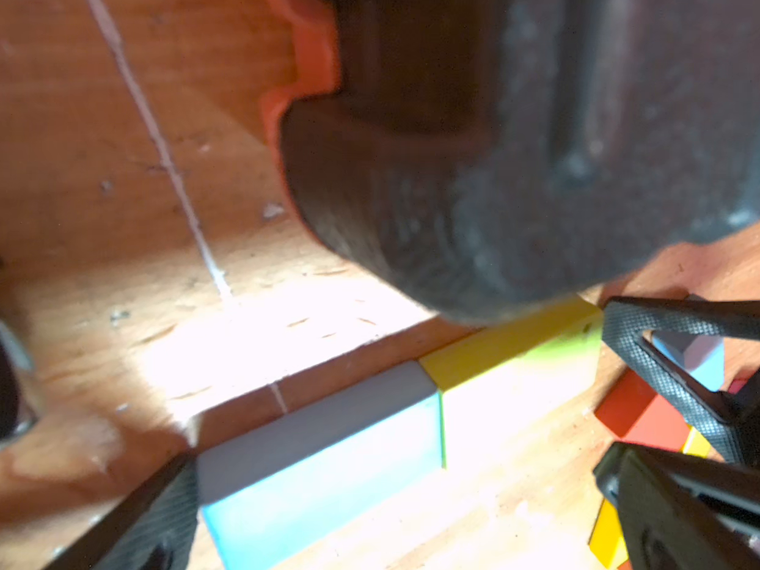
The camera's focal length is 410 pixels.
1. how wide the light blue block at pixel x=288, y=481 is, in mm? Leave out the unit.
30
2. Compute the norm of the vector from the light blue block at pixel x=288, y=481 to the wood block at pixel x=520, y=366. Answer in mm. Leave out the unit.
66
